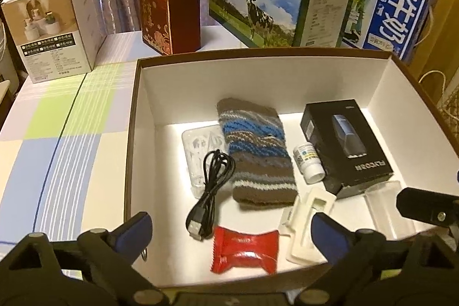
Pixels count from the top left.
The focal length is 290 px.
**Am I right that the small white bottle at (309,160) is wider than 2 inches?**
nope

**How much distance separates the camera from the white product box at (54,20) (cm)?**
~35.3 centimetres

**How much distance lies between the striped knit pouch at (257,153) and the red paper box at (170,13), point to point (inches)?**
~10.2 inches

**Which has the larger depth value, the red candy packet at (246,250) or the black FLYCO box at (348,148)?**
the black FLYCO box

